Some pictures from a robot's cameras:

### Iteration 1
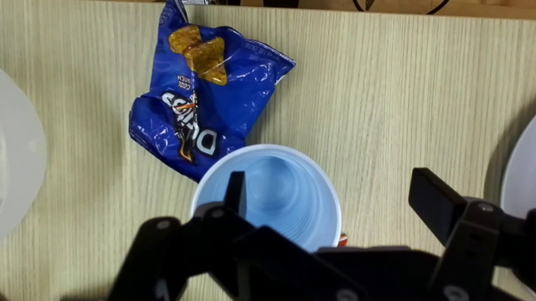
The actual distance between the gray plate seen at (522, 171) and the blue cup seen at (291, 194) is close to 9.0 in.

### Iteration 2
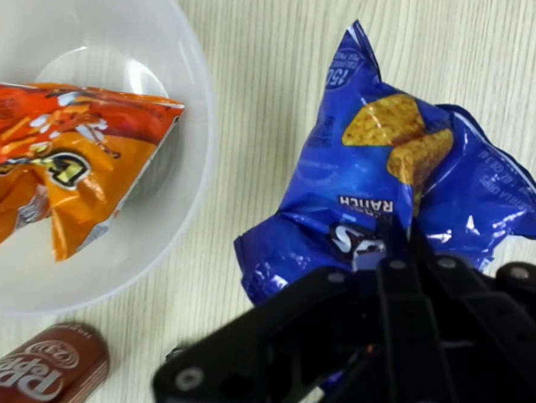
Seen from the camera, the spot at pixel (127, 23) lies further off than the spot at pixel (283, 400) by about 7.1 in.
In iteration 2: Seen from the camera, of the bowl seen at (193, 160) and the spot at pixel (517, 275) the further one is the bowl seen at (193, 160).
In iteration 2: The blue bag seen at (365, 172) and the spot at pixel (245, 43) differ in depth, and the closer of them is the blue bag seen at (365, 172).
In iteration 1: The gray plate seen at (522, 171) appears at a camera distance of 12.0 in.
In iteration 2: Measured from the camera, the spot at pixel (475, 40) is 11.1 in away.
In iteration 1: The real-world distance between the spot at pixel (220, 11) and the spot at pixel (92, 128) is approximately 6.7 in.
